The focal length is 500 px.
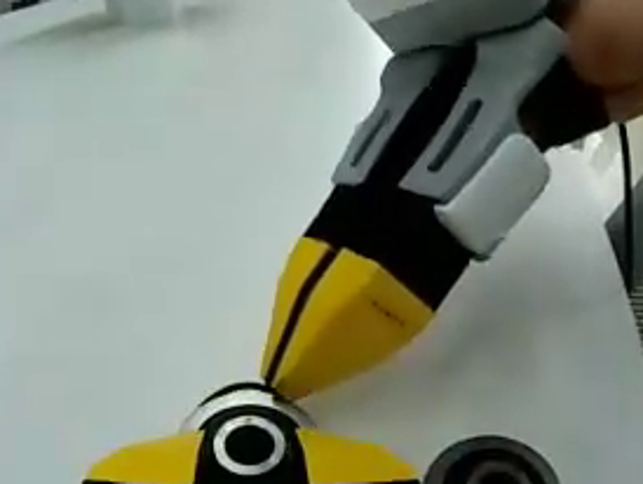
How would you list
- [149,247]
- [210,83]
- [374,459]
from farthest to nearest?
[210,83] → [149,247] → [374,459]

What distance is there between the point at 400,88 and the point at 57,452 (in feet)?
0.57

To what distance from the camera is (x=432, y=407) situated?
6.45 inches

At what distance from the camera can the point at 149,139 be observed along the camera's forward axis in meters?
0.33

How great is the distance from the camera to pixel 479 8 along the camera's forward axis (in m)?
0.14

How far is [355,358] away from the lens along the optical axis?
0.439 feet

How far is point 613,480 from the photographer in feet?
0.44

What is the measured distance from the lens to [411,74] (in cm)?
17.6

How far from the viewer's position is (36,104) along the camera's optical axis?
39.8 centimetres

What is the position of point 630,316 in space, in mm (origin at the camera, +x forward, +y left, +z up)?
(205, -150, -38)

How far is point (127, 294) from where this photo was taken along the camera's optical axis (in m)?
0.20

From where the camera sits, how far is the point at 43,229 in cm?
23.5

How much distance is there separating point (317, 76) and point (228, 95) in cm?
10.5

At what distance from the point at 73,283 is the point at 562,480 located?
210mm

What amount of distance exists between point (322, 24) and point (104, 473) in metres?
0.74

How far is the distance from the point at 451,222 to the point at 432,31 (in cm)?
7.6

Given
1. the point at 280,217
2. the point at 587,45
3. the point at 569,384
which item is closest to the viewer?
the point at 587,45

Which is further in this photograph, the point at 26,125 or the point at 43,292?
the point at 26,125

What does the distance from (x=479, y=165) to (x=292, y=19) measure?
0.71 meters

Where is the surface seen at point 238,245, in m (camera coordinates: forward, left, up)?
(0.235, 0.040, -0.002)

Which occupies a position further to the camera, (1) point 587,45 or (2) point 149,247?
(2) point 149,247

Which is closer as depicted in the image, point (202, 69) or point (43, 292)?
point (43, 292)

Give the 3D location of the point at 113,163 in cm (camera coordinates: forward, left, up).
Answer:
(30.1, 13.5, 5.1)
